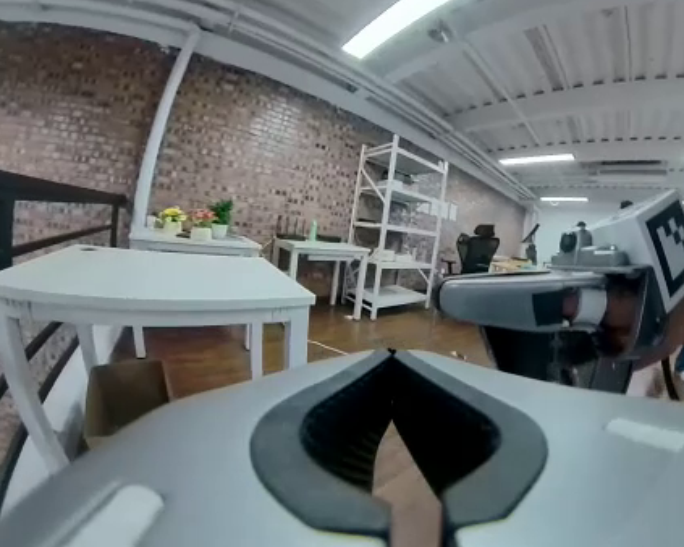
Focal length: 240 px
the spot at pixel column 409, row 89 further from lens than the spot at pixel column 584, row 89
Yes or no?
Yes

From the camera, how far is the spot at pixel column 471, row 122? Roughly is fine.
2.6 m

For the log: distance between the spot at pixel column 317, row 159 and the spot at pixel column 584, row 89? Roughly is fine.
3.1 m

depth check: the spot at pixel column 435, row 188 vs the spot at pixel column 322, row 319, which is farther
The spot at pixel column 435, row 188

